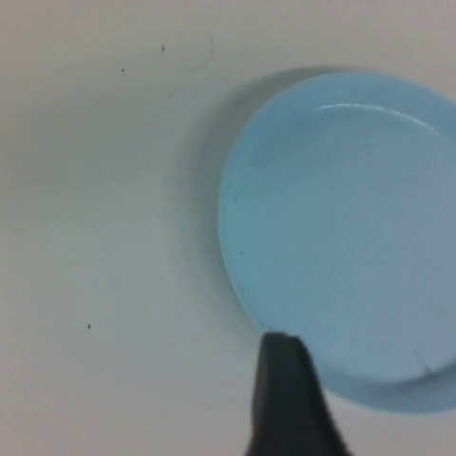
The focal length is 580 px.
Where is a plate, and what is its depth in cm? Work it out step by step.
Position in the image: (356, 219)
Endpoints: (348, 72), (348, 397)
Size in the image = 397 - 72 = 325 px
True size ≈ 18.2 cm
Distance = focal length × true size / size in the image = 580 × 18.2 / 325 = 32.5 cm
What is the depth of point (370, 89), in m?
0.34
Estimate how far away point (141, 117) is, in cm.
32.0
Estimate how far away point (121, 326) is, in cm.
27.4
